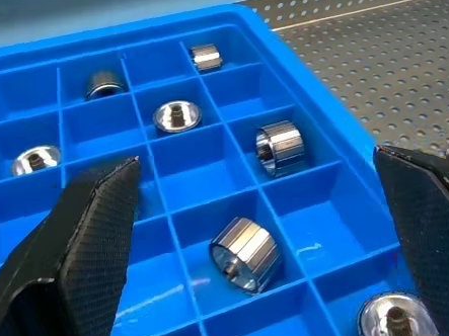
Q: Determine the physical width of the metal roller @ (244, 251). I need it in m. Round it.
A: It measures about 0.03 m.
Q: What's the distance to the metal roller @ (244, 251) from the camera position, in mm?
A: That's 195 mm.
